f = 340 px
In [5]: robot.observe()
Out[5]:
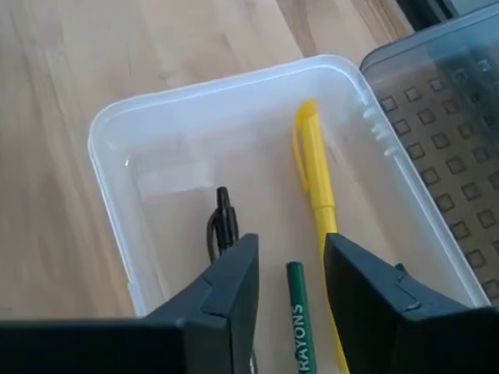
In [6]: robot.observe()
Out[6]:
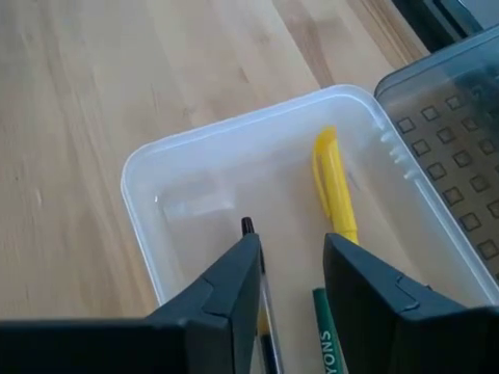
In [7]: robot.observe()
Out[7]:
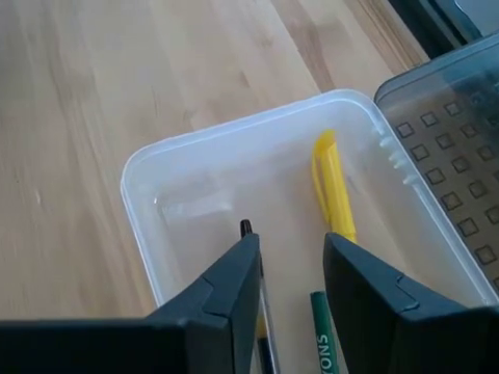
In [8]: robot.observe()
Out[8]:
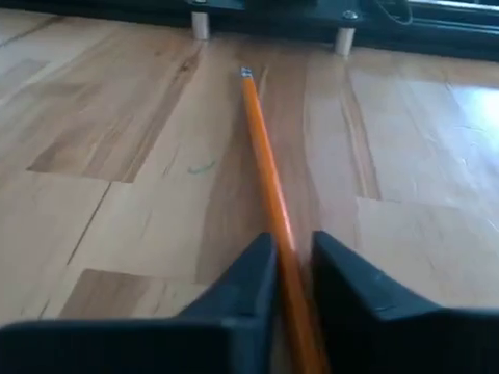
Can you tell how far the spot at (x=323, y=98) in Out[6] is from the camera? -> About 175 millimetres.
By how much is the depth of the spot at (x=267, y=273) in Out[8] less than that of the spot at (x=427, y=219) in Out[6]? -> 86 millimetres.
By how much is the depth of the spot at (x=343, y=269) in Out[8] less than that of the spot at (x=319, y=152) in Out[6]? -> 115 millimetres.
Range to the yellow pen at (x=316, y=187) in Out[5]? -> About 174 millimetres.
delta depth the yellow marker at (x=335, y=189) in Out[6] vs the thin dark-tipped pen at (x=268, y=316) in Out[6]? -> About 24 millimetres.
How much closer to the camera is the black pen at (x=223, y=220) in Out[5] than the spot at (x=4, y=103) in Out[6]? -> 37 millimetres.
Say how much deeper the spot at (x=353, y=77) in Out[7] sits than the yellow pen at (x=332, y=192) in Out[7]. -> About 49 millimetres.
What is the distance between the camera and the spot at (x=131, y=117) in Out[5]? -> About 151 millimetres.
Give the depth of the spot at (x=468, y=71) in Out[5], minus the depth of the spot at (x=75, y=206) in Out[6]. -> 30 millimetres.
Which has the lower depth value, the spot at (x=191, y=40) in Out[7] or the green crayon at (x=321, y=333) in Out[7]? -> The green crayon at (x=321, y=333) in Out[7].
